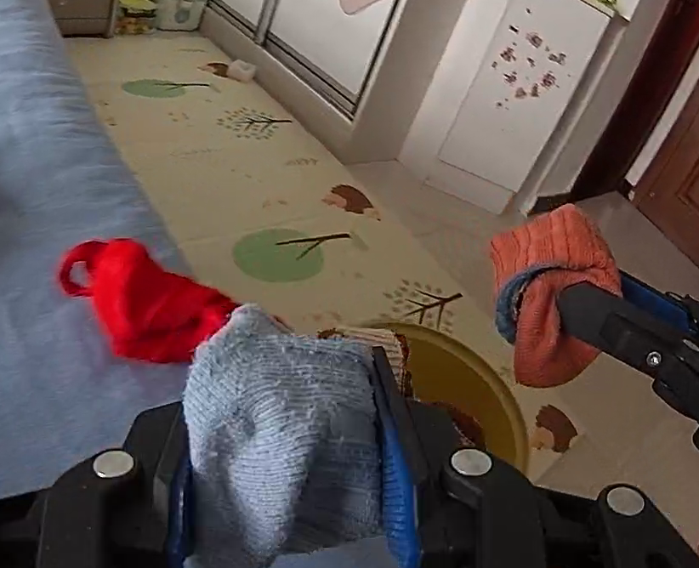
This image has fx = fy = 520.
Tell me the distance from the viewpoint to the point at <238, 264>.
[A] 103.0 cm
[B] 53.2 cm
[A]

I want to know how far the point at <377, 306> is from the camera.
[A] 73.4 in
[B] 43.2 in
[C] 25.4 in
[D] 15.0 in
[B]

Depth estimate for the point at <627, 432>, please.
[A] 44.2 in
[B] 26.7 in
[A]

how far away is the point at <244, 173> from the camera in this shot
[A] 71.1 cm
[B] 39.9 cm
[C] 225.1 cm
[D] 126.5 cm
[D]

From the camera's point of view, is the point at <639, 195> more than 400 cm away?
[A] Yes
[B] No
[B]

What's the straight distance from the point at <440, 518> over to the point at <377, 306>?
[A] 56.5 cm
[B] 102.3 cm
[B]

